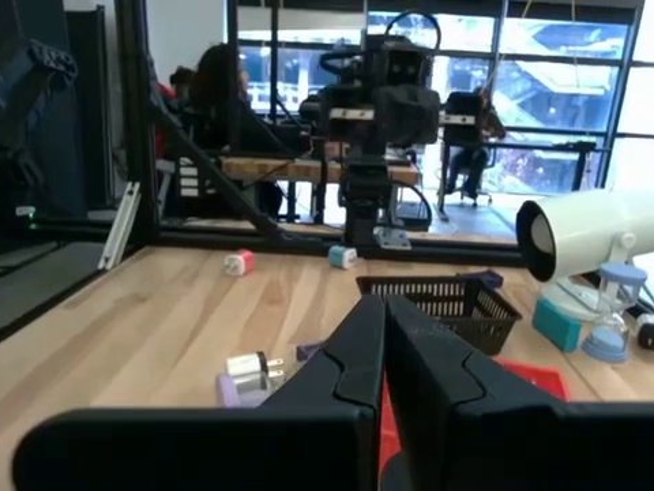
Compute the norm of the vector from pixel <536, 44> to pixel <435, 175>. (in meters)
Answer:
Approximately 1.48 m.
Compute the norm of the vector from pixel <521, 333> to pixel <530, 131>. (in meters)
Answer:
Approximately 3.90 m.
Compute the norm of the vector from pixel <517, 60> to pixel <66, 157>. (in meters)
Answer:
Approximately 3.66 m.
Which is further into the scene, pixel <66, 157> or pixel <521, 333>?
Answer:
Pixel <66, 157>.
